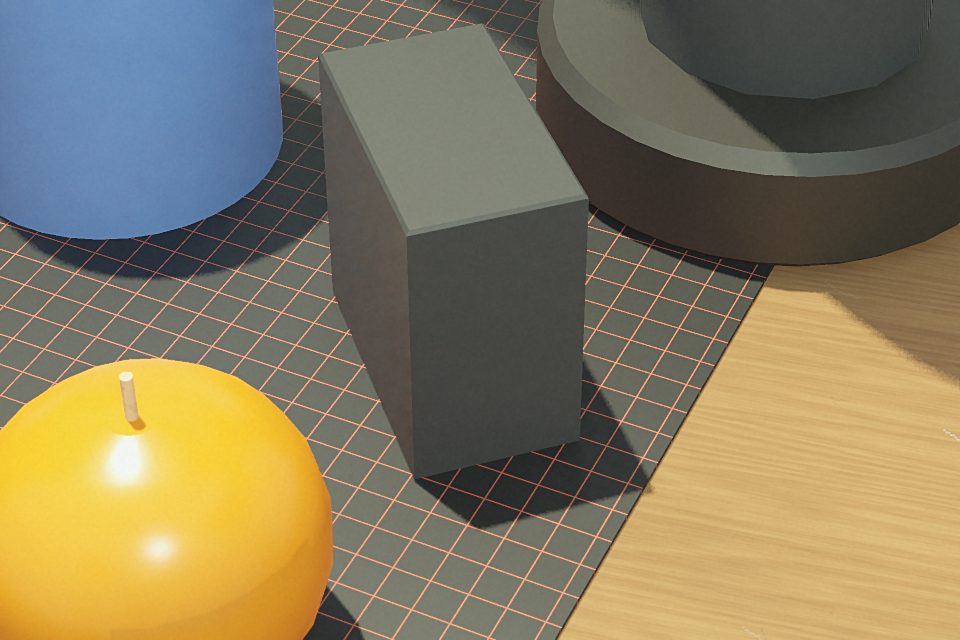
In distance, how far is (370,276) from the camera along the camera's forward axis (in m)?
0.48

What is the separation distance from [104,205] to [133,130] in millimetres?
24

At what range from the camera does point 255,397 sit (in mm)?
417

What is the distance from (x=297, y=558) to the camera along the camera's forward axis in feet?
1.32

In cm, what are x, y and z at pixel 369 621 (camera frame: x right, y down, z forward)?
(-2.3, 6.3, 44.9)

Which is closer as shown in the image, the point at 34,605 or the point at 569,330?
the point at 34,605

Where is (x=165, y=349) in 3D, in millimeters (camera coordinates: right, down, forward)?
(-75, 7, 513)

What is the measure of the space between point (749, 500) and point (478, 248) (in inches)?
3.48

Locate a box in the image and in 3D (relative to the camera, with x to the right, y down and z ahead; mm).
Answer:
[455, 247], at (-5, -15, 440)

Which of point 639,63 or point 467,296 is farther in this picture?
point 639,63

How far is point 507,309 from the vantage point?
0.46 metres

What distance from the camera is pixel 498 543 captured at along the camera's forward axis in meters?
0.47

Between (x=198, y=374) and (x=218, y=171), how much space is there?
5.50 inches

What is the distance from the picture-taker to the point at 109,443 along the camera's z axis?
0.40 m

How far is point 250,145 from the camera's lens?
1.810ft

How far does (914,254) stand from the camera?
54.2 cm

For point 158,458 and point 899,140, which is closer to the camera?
point 158,458

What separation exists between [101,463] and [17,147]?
161mm
